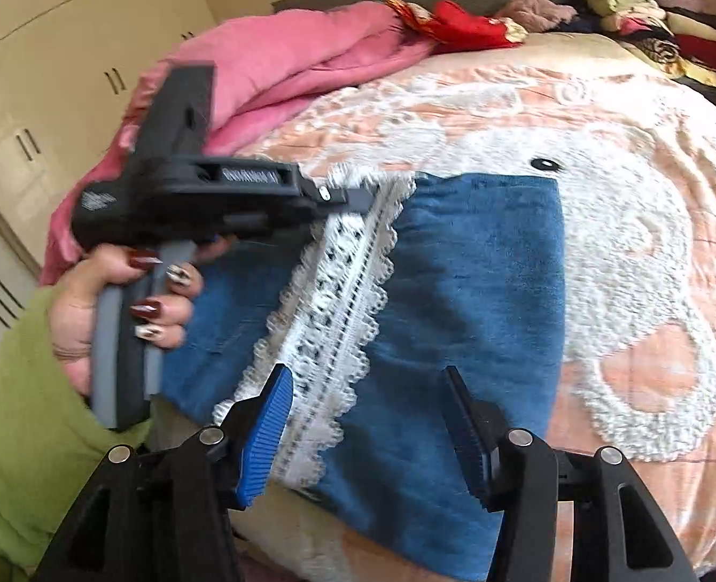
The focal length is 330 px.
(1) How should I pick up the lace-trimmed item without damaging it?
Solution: Gently, avoiding pulling on the lace
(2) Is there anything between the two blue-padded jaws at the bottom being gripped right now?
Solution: Nothing is gripped; the jaws are open
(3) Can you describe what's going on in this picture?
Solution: A hand in a green sleeve holds a dark gripper-like tool over blue denim fabric with white lace on a bed, with open gripper jaws in the foreground and bedding and clothes behind.
(4) What's the camera depth reading for the pink blanket at (283, 69), in inches? Leave out the unit.
Solution: 22.1
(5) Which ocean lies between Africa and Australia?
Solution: The Indian Ocean lies between Africa and Australia.
